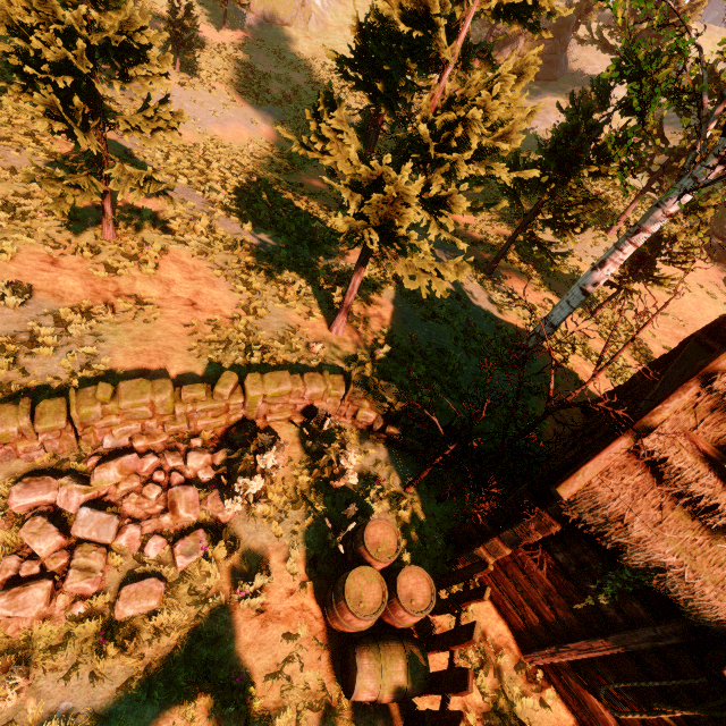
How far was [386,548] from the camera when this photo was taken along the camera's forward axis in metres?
5.48

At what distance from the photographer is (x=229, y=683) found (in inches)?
179

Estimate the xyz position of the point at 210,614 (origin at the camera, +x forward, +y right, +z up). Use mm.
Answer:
(4961, -2085, -3434)

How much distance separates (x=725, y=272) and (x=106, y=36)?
36.9m

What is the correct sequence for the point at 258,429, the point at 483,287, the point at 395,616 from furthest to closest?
the point at 483,287, the point at 258,429, the point at 395,616

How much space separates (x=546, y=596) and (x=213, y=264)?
10527 millimetres

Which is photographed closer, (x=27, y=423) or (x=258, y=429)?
(x=27, y=423)

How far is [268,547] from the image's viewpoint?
579cm

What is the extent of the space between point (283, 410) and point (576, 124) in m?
13.1

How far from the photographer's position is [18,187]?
9281mm

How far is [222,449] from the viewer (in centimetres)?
625

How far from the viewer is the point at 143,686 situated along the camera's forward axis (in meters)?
4.30

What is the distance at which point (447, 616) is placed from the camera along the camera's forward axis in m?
6.12

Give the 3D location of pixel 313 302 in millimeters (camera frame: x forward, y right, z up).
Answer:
(10703, -1455, 1789)

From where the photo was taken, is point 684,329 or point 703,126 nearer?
point 703,126

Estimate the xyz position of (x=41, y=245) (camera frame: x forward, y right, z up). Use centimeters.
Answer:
(826, -732, 267)

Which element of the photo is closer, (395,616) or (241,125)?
(395,616)

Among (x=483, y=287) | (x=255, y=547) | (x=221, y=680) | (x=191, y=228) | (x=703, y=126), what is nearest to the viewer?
(x=221, y=680)

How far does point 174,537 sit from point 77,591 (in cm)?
118

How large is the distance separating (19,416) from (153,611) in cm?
311

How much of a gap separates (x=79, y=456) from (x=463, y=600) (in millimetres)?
6247

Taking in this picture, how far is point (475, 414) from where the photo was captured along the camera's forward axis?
19.7 feet

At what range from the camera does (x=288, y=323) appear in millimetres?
9625
